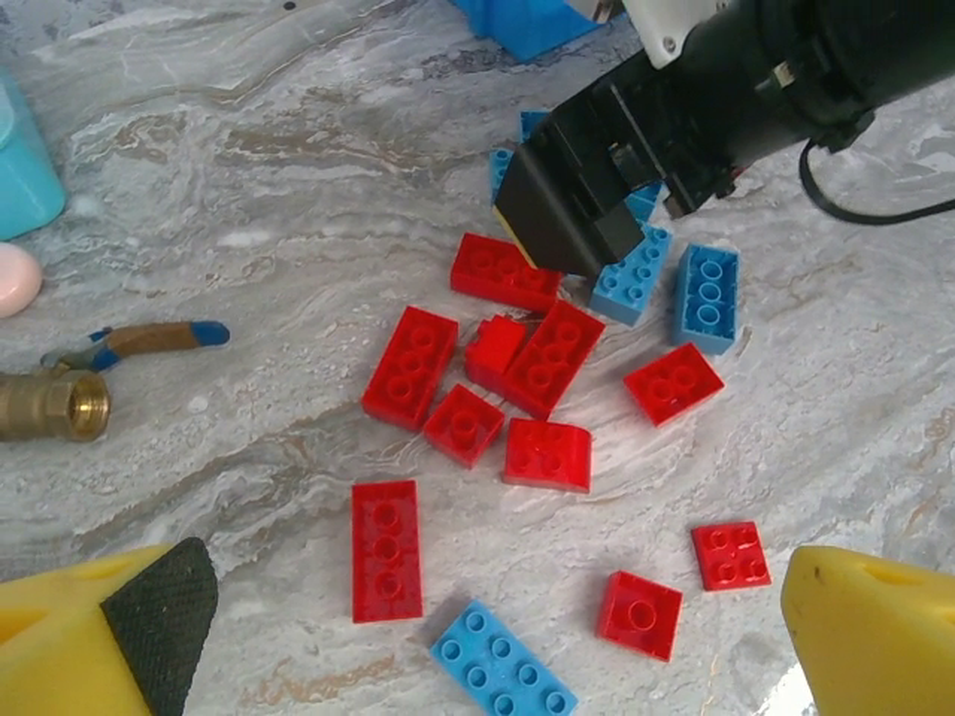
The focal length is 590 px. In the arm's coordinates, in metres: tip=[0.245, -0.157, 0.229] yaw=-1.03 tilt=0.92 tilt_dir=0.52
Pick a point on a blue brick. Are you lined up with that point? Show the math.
Blue brick: pixel (500, 663)
Spot straight below the gripper: (480, 630)
Gap right in the picture ≈ 0.010 m
Gap up in the picture ≈ -0.013 m
Picture right, in the arm's axes = (cos(yaw), sin(yaw)) = (cos(-1.03), sin(-1.03)) = (0.515, -0.857)
Picture up, in the arm's axes = (-sin(yaw), cos(yaw)) = (0.857, 0.515)
Move = gap right × picture right + gap up × picture up = 0.010 × (0.515, -0.857) + (-0.013) × (0.857, 0.515) = (-0.006, -0.015) m
Goal = tip + move = (0.245, -0.157) + (-0.006, -0.015) = (0.239, -0.172) m
Length of the move = √((-0.006)² + (-0.015)²) = 0.016 m
Lined up (within 0.02 m)? 0.016 < 0.02, so yes
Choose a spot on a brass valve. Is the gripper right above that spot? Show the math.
Brass valve: pixel (45, 404)
Spot straight below the gripper: (480, 630)
Gap right in the picture ≈ -0.220 m
Gap up in the picture ≈ 0.100 m
Picture right, in the arm's axes = (cos(yaw), sin(yaw)) = (cos(-1.03), sin(-1.03)) = (0.515, -0.857)
Picture up, in the arm's axes = (-sin(yaw), cos(yaw)) = (0.857, 0.515)
Move = gap right × picture right + gap up × picture up = -0.220 × (0.515, -0.857) + 0.100 × (0.857, 0.515) = (-0.028, 0.240) m
Goal = tip + move = (0.245, -0.157) + (-0.028, 0.240) = (0.217, 0.083) m
Length of the move = √((-0.028)² + 0.240²) = 0.242 m
Lined up (within 0.02 m)? 0.242 ≥ 0.02, so no
